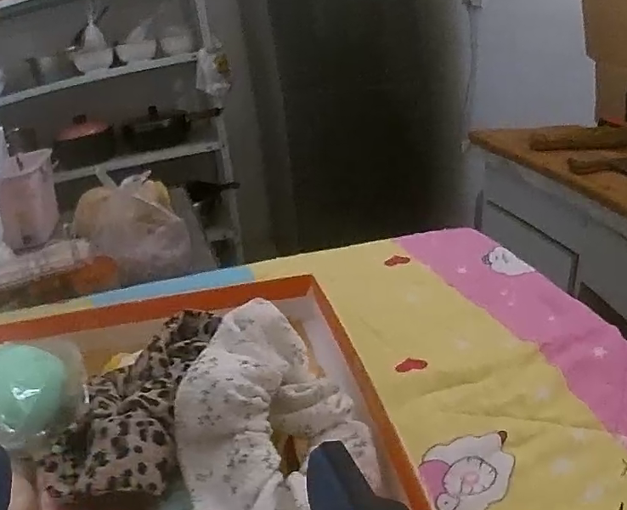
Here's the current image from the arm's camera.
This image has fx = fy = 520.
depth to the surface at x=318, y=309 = 324 mm.
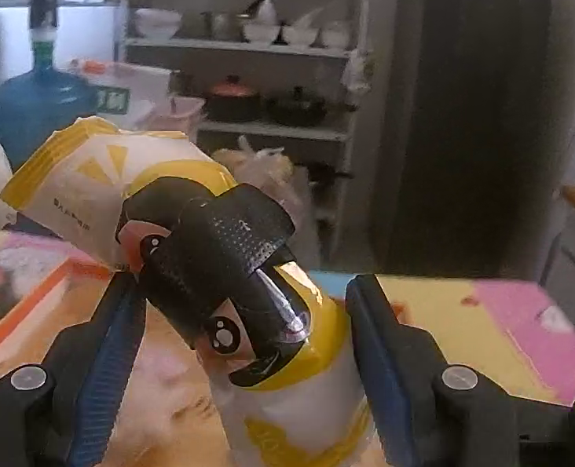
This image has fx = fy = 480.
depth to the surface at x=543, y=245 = 1953 mm.
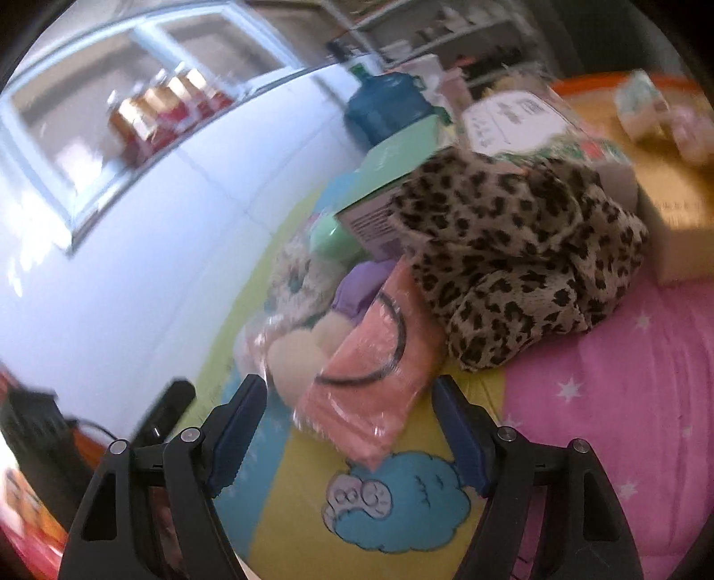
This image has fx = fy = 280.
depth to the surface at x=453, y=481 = 90 mm.
